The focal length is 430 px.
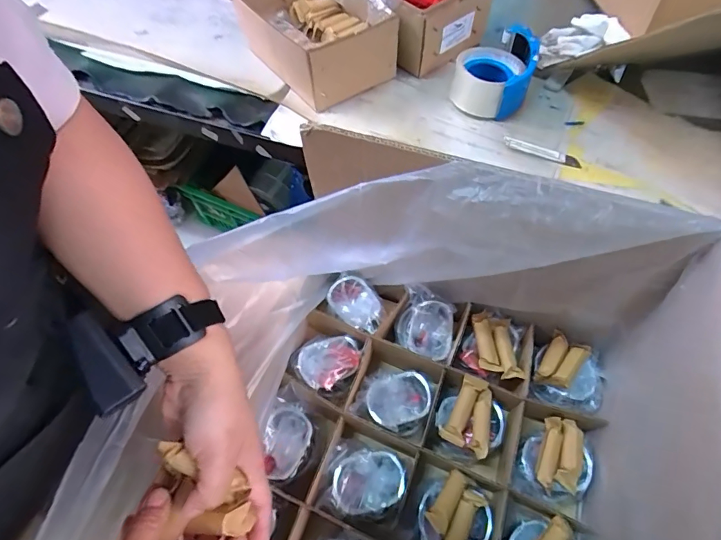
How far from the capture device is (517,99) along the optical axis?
0.566m

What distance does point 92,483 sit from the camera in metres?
0.375

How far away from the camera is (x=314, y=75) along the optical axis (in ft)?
1.824

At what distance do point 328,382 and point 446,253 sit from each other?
0.220 m

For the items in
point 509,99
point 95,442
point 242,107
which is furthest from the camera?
point 242,107

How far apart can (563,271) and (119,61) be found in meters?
0.691

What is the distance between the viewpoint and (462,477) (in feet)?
1.476

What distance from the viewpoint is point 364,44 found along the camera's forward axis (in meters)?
0.597

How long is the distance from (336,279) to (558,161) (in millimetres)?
329

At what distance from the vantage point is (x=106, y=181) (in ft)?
1.003

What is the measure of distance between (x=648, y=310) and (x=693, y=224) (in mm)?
124

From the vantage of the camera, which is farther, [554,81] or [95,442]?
[554,81]

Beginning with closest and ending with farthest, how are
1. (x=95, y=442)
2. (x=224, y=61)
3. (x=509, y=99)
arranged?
1. (x=95, y=442)
2. (x=509, y=99)
3. (x=224, y=61)

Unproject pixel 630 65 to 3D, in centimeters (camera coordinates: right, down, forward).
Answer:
(40.3, -30.5, 61.2)

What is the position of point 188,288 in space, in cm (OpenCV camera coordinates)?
(-12.6, 1.4, 33.0)

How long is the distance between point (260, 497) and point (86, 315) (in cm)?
18.5

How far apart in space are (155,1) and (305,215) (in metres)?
0.645

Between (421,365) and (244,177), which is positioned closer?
(421,365)

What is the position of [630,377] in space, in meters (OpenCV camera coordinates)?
(0.289, 0.115, 0.439)

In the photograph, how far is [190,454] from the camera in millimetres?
312

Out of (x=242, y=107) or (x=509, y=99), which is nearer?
(x=509, y=99)

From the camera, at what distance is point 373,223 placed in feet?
1.349

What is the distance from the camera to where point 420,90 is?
24.39 inches
